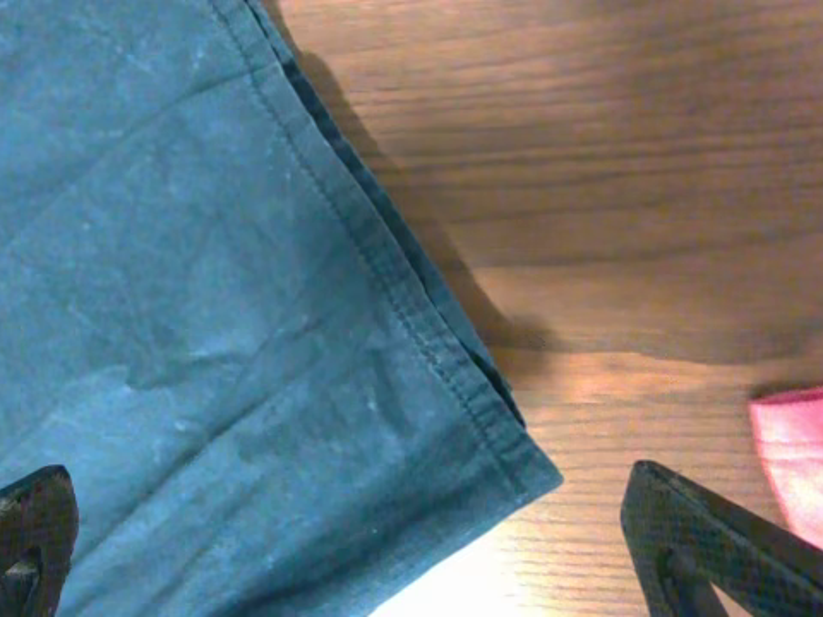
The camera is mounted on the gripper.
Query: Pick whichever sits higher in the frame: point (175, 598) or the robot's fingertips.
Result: the robot's fingertips
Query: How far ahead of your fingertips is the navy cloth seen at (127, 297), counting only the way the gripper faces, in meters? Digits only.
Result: 0.123
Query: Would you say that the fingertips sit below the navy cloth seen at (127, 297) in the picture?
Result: yes
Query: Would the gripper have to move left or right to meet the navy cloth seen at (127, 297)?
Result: left
